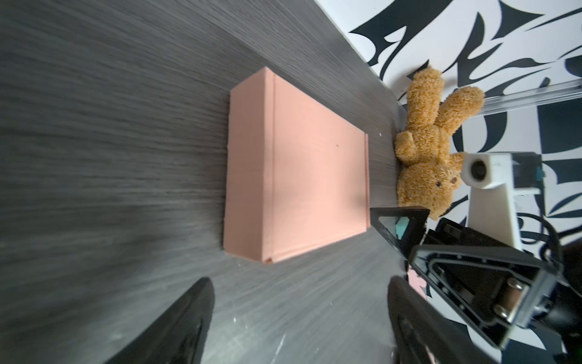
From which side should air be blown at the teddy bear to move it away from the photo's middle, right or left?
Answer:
left
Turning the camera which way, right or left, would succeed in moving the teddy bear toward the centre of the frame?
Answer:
right
